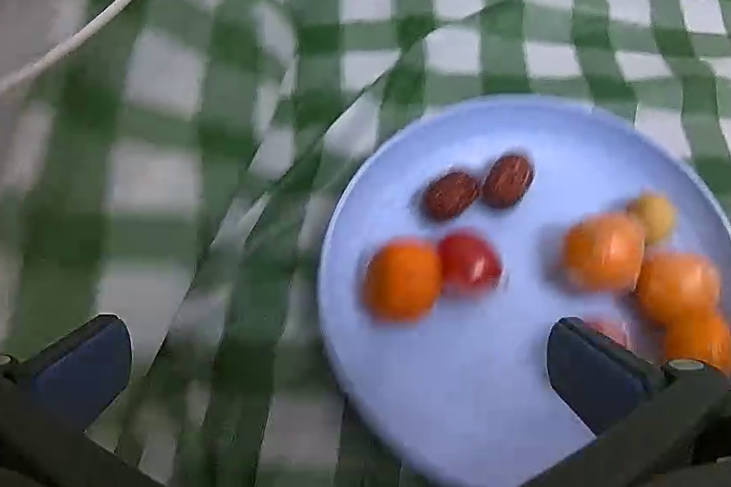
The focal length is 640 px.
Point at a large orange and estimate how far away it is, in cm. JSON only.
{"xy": [403, 274], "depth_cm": 25.9}
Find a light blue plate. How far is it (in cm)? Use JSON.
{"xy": [456, 390], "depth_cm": 25.5}
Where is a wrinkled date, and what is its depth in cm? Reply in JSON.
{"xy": [508, 180], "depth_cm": 30.0}
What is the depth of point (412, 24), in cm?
38.4
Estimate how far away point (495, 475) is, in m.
0.230
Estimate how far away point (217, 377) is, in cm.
26.8
